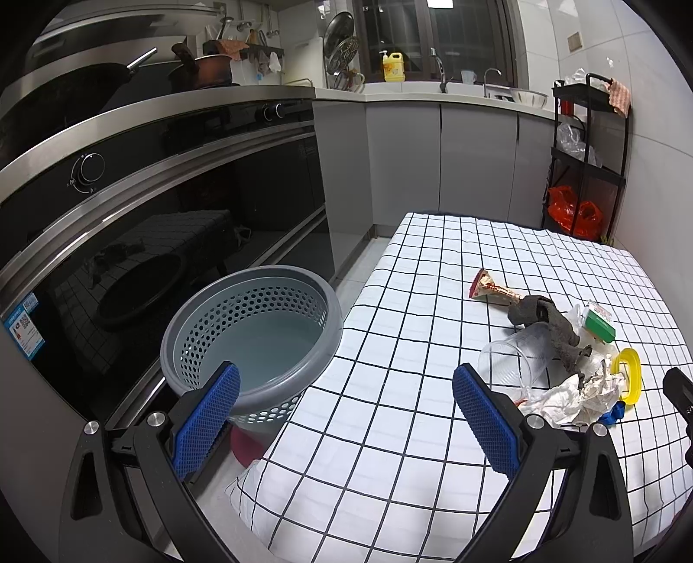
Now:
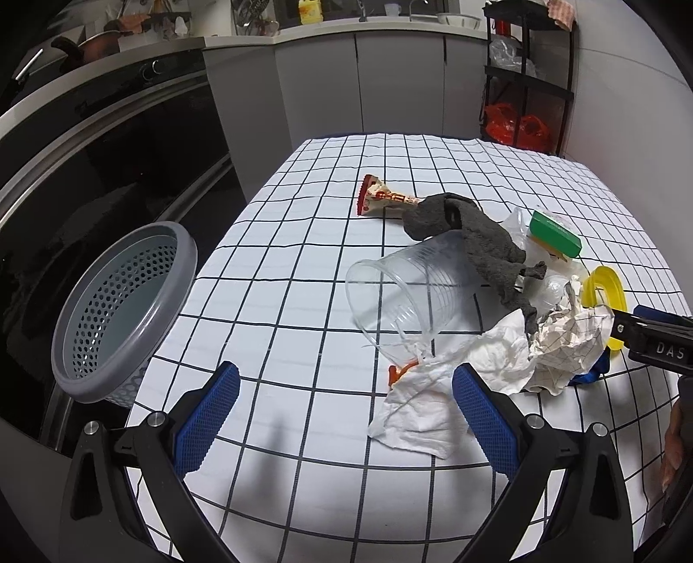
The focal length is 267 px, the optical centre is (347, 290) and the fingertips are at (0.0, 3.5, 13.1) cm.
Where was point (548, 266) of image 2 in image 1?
[593, 348]
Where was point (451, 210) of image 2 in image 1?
[541, 308]
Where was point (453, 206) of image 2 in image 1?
[543, 306]
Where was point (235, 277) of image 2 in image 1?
[382, 334]
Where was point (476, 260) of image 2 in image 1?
[556, 344]
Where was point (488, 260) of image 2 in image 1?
[562, 345]
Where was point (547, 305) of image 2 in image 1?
[590, 372]
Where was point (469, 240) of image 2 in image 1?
[552, 331]
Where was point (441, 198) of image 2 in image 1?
[535, 299]
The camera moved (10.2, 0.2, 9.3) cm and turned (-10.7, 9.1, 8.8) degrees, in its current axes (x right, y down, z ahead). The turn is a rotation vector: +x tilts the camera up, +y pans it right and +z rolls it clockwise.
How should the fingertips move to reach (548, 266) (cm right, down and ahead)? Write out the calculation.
In image 1: (593, 348)
Lens distortion: too large to triangulate
Depth by eye: about 17.0 cm
Right of the camera: about 16.3 cm
Down from the camera: about -2.0 cm
From the fingertips = (right, down, depth) - fingertips = (16.3, -2.0, 17.0) - (0.0, 3.5, 13.1) = (16.3, -5.5, 3.9) cm
Would closing now pinch that exact spot? no
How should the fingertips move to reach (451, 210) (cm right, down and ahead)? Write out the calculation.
In image 1: (541, 308)
Lens distortion: too large to triangulate
Depth by eye: about 18.5 cm
Right of the camera: about 8.0 cm
Down from the camera: about -6.0 cm
From the fingertips = (right, down, depth) - fingertips = (8.0, -6.0, 18.5) - (0.0, 3.5, 13.1) = (8.0, -9.5, 5.4) cm
Would closing now pinch that exact spot? no
